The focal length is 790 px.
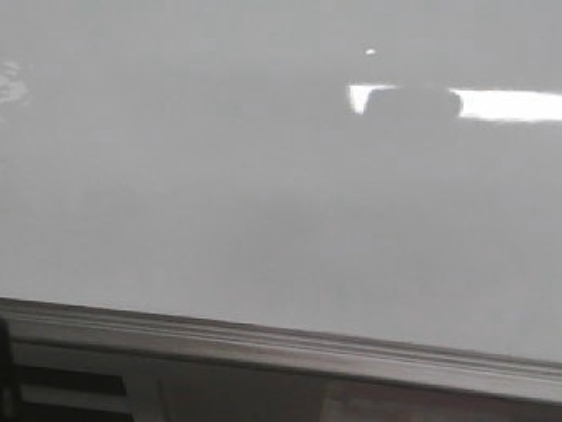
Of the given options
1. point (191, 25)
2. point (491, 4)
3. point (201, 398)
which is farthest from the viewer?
point (201, 398)

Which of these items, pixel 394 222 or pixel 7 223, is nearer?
pixel 394 222

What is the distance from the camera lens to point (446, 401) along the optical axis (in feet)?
1.216

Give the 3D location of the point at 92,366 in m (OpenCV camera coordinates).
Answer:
(-0.101, 0.083, 0.437)

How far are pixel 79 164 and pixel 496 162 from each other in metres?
0.190

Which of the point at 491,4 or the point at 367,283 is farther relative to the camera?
the point at 367,283

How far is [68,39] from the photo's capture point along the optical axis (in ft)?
1.198

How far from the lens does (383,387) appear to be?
14.38 inches

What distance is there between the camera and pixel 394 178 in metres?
0.348

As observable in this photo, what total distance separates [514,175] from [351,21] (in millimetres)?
97

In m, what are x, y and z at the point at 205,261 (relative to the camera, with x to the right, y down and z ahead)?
(-0.035, 0.023, 0.369)

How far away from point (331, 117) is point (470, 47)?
0.067 m

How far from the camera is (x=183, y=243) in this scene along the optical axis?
0.370 meters

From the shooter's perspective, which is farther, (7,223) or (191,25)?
(7,223)

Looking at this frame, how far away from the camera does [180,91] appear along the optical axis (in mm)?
359

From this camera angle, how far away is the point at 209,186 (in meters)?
0.364

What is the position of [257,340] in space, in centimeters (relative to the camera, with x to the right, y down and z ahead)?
(-1.1, 5.9, 36.8)

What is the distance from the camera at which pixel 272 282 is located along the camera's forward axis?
365 millimetres

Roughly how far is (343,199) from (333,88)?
5.0cm

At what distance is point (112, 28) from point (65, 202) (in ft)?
0.279

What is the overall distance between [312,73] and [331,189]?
0.173 feet

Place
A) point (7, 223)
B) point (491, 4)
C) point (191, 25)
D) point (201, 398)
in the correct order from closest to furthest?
1. point (491, 4)
2. point (191, 25)
3. point (7, 223)
4. point (201, 398)

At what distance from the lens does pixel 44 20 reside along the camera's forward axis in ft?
1.200
